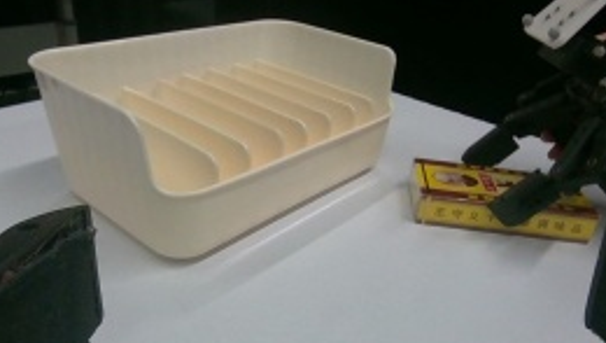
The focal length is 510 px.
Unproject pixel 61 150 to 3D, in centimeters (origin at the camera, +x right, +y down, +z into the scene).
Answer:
(-15.4, -1.3, 32.1)

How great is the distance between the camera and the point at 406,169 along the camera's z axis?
0.431m

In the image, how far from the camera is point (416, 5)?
1146mm

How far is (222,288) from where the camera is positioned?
274 millimetres

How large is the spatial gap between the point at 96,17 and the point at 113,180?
2.148 metres

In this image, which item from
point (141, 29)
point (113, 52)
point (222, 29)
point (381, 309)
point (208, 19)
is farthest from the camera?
point (141, 29)

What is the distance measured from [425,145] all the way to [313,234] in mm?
195

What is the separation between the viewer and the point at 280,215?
34.6 centimetres

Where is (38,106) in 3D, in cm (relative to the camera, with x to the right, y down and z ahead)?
(-25.1, -6.2, 48.1)

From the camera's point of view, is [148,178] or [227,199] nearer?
[148,178]

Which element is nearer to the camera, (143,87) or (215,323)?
(215,323)

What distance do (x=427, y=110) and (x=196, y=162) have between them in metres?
0.348

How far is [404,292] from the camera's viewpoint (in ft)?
0.936

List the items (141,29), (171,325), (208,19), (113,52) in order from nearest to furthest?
(171,325) < (113,52) < (208,19) < (141,29)

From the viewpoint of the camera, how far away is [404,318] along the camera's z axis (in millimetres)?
267

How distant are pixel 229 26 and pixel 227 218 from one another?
199 millimetres

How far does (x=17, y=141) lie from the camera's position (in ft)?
1.349

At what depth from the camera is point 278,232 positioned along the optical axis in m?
0.327

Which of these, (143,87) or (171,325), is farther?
(143,87)

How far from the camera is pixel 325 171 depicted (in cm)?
35.5

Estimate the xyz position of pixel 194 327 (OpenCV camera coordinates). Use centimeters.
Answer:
(-5.4, 7.8, 24.6)

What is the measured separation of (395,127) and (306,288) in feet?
0.898

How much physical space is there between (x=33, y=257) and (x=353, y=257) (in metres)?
0.256
